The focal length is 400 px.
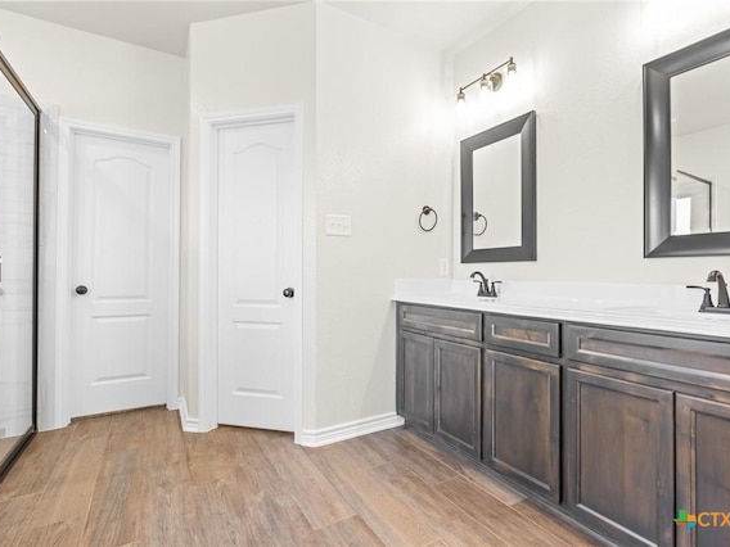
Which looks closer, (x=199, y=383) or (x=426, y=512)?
(x=426, y=512)

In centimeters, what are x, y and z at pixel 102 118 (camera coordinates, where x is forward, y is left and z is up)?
(294, 190, 112)

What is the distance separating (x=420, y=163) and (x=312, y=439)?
201 centimetres

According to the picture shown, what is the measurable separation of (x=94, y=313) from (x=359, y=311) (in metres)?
1.95

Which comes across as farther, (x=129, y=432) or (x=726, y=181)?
(x=129, y=432)

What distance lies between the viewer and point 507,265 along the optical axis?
8.45 feet

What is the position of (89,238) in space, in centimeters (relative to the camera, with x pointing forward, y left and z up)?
(295, 200, 26)

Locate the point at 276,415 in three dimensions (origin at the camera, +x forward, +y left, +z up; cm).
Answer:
(270, 59, -95)

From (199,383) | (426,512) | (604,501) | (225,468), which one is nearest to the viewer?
(604,501)

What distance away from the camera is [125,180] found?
306 centimetres

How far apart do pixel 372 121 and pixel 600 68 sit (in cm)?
135

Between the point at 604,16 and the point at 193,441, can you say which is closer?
the point at 604,16

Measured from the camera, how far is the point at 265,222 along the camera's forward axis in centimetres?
274

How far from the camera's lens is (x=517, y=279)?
8.21 ft

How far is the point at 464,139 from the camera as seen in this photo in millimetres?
2910

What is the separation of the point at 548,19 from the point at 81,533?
3426 millimetres

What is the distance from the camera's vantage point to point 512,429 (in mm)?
1875

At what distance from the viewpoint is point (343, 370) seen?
2.62 meters

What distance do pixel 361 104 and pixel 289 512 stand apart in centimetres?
239

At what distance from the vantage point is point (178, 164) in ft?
10.4

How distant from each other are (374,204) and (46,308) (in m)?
2.31

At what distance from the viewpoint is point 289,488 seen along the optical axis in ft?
6.53

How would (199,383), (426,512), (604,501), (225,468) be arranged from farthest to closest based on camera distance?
(199,383) → (225,468) → (426,512) → (604,501)
